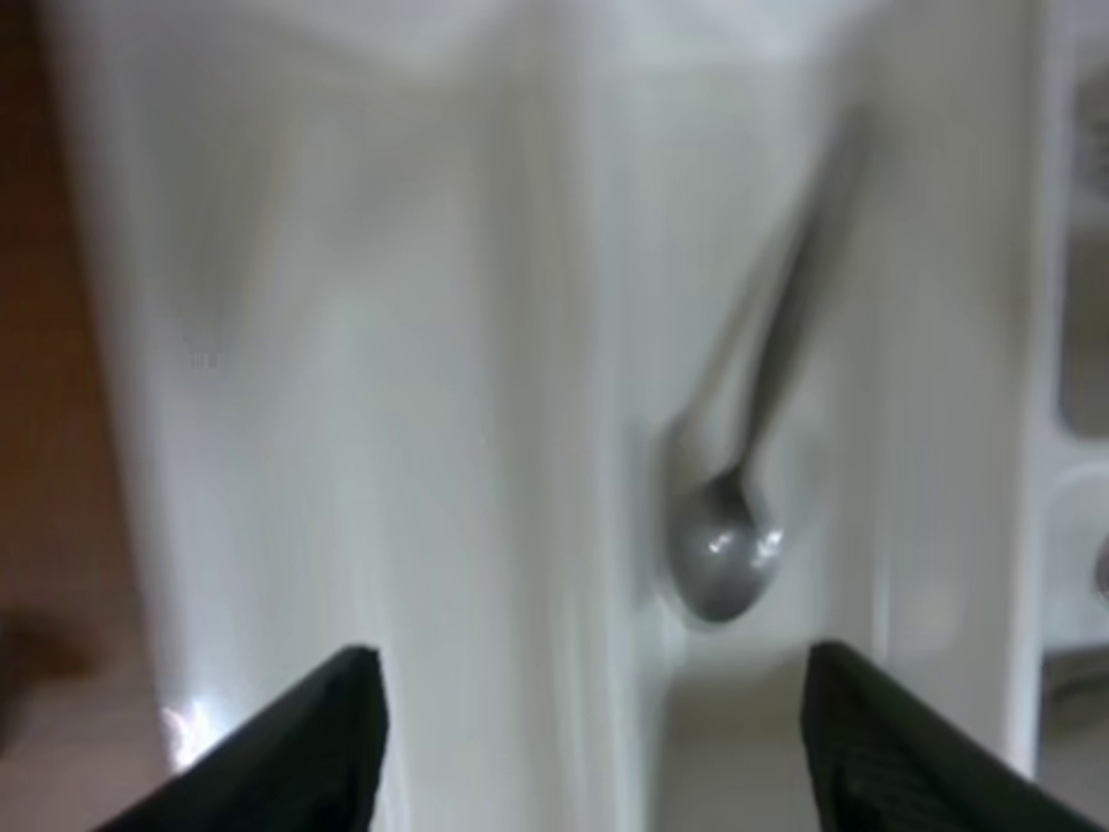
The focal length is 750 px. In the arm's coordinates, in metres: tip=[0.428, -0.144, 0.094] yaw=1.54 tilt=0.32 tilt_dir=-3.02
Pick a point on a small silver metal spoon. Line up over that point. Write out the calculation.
Small silver metal spoon: pixel (726, 521)
Going straight down, the gripper lands at: (617, 495)
Gap right in the image ≈ 0.028 m
Gap up in the image ≈ -0.007 m
Image right, in the arm's axes = (cos(yaw), sin(yaw)) = (cos(1.54), sin(1.54)) = (0.031, 1.000)
Image up, in the arm's axes = (-sin(yaw), cos(yaw)) = (-1.000, 0.031)
Move = gap right * image right + gap up * image up = 0.028 * (0.031, 1.000) + (-0.007) * (-1.000, 0.031) = (0.008, 0.028) m
Goal = tip + move = (0.428, -0.144) + (0.008, 0.028) = (0.436, -0.116) m
Length of the move = sqrt(0.008^2 + 0.028^2) = 0.029 m
Lined up before the move (within 0.02 m)? 0.029 >= 0.02, so no
